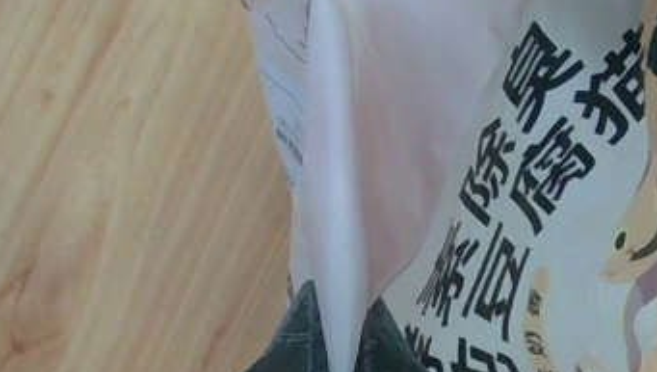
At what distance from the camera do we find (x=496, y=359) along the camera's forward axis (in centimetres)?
21.2

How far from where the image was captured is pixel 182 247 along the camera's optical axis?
0.440 m

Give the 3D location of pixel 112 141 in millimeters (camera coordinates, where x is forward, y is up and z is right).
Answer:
(469, 25, -120)

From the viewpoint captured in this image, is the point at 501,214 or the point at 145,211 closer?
the point at 501,214

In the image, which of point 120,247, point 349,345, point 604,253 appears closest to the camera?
point 349,345

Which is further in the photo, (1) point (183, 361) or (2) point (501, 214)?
(1) point (183, 361)

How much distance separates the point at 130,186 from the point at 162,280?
58 millimetres

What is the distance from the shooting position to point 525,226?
0.219 meters

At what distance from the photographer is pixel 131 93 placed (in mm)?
472

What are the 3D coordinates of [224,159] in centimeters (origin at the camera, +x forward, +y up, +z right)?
(44.5, 1.4, -5.5)

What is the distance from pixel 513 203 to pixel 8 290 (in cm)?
34.5

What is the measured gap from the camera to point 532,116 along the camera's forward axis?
0.679 ft

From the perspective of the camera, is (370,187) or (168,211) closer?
(370,187)

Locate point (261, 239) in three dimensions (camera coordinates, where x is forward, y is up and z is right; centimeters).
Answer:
(42.7, -2.8, -3.4)

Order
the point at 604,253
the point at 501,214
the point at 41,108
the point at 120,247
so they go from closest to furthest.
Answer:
the point at 501,214, the point at 604,253, the point at 120,247, the point at 41,108

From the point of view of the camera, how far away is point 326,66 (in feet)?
0.392

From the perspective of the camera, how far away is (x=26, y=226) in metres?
0.473

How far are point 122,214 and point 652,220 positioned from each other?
291mm

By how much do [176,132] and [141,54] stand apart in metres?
0.054

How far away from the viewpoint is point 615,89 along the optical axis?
0.220 m

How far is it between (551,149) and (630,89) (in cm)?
2.9

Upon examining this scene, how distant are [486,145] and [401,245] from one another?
0.075m

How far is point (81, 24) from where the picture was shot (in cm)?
49.5
